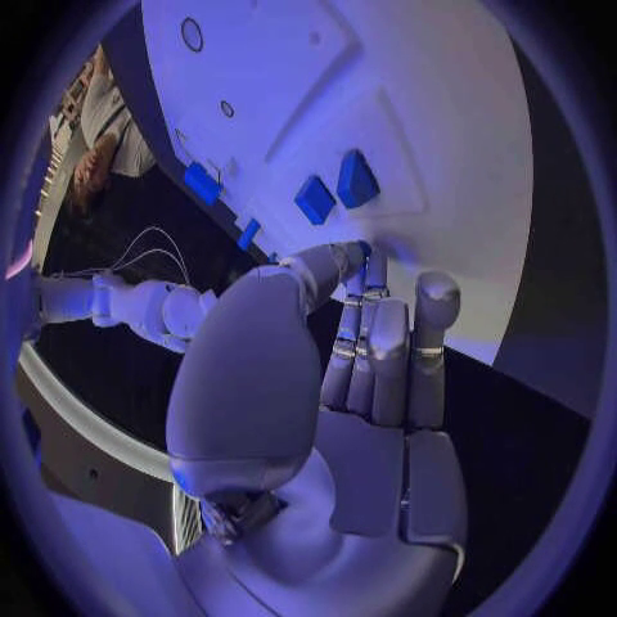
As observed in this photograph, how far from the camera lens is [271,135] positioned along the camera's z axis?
0.284 feet

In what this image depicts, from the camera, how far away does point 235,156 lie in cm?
13.0

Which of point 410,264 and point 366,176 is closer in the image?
point 366,176

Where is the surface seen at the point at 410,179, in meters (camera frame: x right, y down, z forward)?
(0.045, -0.046, 0.062)

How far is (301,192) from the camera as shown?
97 mm

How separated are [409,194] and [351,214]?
0.04 metres

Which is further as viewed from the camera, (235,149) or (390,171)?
(235,149)

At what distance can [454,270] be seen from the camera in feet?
0.28

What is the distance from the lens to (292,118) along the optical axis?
0.07m

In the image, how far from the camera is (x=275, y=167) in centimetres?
11.5

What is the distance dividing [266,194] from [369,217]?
0.11m

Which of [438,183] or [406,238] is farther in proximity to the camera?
[406,238]

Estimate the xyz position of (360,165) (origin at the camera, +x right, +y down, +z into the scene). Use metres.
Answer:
(0.023, -0.052, 0.068)

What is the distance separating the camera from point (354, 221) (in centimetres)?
11.5

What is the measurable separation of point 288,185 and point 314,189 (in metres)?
0.04

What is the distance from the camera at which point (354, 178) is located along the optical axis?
6.8 centimetres

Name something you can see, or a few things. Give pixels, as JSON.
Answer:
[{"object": "board", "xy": [426, 117]}]
